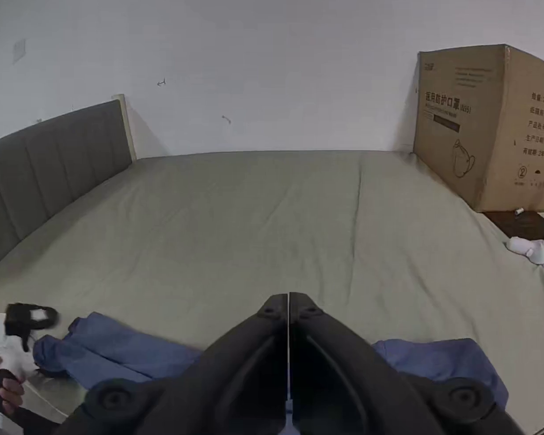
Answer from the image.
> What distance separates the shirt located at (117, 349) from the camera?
12.4 inches
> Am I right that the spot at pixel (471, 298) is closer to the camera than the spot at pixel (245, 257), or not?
yep
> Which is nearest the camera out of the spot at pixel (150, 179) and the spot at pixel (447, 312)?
the spot at pixel (447, 312)
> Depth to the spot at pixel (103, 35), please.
36.9 inches
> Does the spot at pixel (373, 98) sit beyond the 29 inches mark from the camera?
yep
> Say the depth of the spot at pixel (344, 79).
38.8 inches
